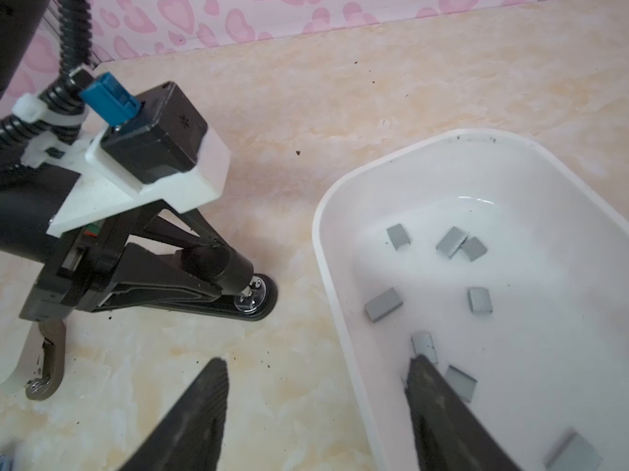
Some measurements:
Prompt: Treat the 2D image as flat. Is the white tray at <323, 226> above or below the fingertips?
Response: Above.

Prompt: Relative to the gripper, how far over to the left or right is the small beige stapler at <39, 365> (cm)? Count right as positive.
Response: -23.1

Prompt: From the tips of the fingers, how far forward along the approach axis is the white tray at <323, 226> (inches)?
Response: 4.9

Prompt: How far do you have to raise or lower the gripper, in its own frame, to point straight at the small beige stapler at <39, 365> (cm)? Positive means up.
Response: -15.1

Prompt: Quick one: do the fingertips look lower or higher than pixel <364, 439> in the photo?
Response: Higher.

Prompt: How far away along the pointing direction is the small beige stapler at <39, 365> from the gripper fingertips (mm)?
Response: 115

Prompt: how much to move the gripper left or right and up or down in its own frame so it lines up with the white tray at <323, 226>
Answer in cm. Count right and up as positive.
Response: [0.8, -2.9]

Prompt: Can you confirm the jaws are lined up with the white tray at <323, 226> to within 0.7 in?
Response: No.

